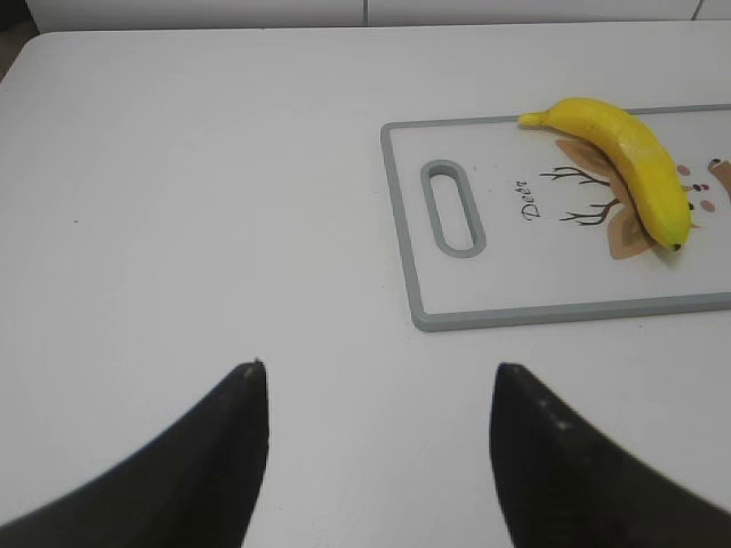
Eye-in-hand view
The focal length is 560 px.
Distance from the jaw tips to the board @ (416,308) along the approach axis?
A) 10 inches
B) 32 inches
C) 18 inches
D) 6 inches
A
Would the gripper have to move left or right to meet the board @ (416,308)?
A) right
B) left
A
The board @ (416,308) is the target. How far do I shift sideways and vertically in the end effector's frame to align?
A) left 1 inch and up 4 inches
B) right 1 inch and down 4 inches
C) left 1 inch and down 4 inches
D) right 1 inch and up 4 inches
B
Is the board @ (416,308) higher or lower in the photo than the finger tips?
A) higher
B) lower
A
